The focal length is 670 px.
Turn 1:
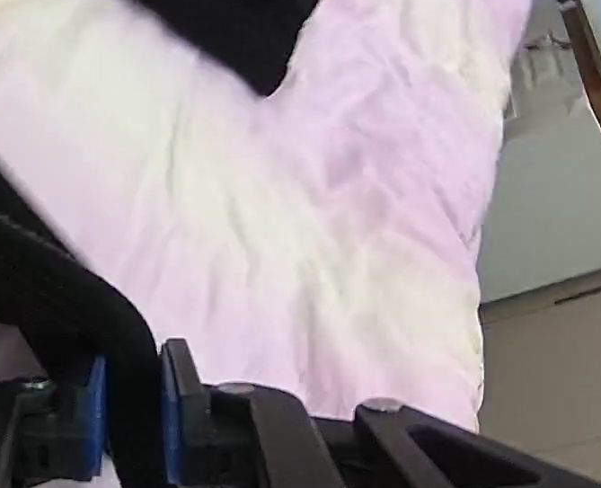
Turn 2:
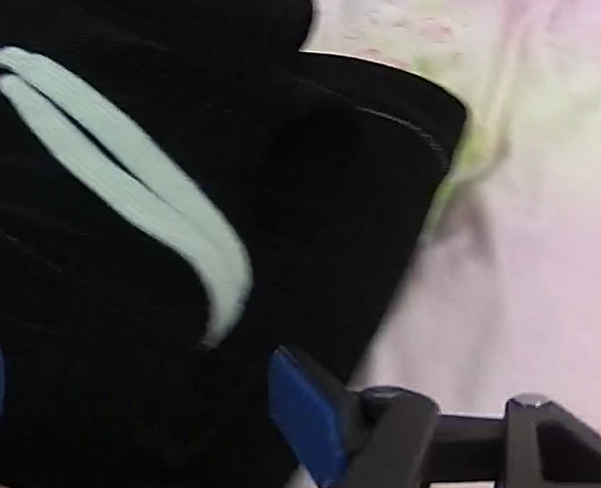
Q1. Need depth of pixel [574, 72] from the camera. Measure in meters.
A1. ~0.38 m.

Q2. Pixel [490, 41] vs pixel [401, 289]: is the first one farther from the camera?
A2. Yes.

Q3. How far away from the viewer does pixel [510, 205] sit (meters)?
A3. ~0.33 m.

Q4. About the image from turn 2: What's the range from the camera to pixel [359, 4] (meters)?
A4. ~0.41 m.

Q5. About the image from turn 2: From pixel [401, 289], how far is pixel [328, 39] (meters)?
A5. ~0.17 m.

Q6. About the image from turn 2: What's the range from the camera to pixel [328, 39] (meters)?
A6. ~0.39 m.

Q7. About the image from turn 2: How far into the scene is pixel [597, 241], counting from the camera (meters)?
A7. ~0.31 m.

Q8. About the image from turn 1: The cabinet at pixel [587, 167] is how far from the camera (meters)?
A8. ~1.46 m.

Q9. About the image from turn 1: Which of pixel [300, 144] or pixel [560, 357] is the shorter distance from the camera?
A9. Pixel [300, 144].

